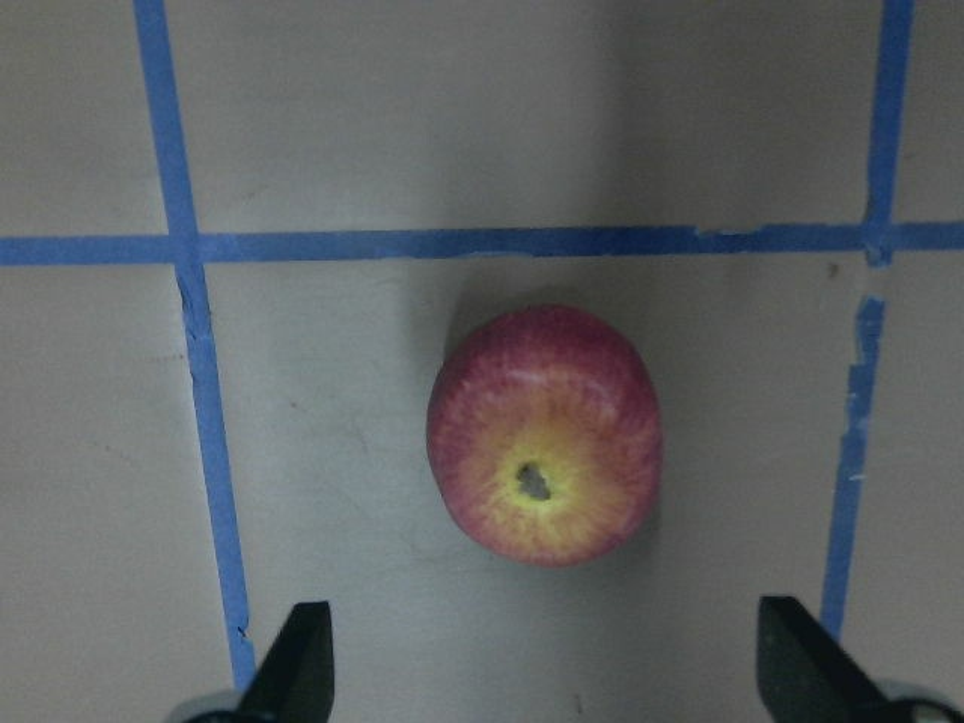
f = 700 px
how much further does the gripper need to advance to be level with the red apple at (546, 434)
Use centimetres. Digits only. 3.9
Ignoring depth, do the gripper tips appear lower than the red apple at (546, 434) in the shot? yes
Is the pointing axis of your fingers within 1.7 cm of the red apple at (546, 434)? no
